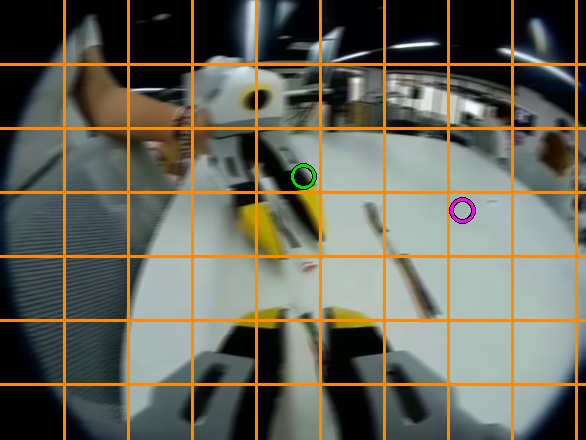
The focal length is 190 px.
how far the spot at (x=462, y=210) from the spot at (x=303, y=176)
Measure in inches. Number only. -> 10.4
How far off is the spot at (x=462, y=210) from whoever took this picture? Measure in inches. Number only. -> 8.8
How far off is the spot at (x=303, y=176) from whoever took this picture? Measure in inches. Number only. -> 7.1
